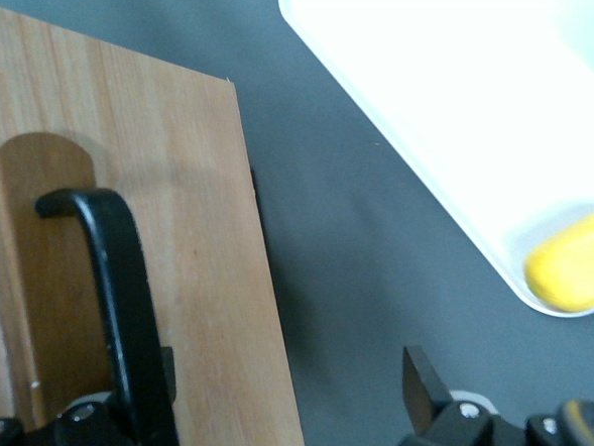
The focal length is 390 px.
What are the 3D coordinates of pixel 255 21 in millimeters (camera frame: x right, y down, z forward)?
(-43, -209, 401)

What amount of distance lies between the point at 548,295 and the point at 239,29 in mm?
379

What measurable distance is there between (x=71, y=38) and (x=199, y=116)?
0.233 ft

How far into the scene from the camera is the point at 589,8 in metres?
0.250

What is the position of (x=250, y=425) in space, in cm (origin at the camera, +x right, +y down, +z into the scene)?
(-2.4, 10.3, 19.9)

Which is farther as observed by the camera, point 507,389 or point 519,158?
point 507,389

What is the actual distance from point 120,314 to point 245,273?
0.116 metres

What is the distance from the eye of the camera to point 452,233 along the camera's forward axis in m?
0.319

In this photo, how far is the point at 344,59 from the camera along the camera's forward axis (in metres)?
0.351

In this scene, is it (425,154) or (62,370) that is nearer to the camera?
(62,370)

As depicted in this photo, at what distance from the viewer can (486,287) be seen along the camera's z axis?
30.9 centimetres

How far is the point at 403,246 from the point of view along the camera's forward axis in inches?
13.55

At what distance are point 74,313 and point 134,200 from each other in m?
0.059

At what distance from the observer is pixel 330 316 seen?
39.9 cm

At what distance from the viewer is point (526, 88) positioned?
0.275 metres

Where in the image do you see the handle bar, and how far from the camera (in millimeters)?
[123,282], 113 millimeters

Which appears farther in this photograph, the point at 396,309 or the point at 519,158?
the point at 396,309

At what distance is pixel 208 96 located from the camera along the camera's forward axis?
239mm
